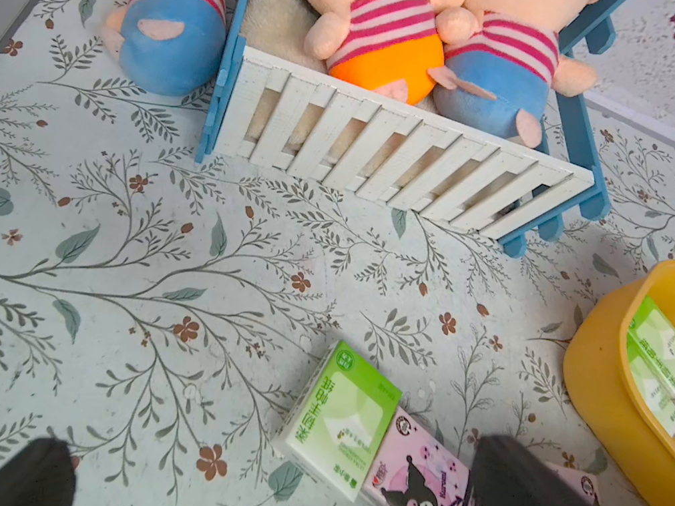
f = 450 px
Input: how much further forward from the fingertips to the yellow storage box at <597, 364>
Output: That'd be 189 millimeters.
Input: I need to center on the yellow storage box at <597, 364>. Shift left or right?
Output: Looks like right.
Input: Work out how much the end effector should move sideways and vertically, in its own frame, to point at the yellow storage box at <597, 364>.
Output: Move 236 millimeters right and 164 millimeters down.
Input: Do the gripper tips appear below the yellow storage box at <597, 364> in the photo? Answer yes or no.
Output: Yes.
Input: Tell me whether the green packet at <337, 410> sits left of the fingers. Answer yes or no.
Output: No.
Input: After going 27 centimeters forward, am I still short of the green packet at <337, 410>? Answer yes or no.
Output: No.
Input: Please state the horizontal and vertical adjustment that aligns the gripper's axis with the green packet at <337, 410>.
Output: It's 31 millimeters right and 134 millimeters down in the gripper's frame.
